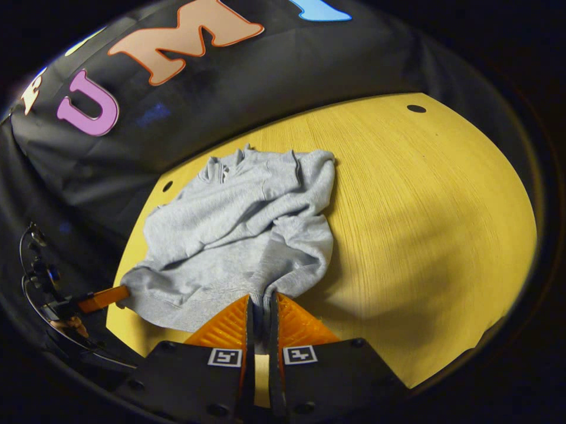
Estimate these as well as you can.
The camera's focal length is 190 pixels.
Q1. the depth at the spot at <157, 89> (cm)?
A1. 32.1 cm.

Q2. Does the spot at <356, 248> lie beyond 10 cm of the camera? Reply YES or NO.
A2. YES.

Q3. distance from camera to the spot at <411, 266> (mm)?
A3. 187 mm.

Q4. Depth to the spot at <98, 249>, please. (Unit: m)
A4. 0.588 m.

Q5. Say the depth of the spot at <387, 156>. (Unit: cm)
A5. 29.9 cm.

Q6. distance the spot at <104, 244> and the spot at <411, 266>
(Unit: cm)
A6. 110.8 cm.

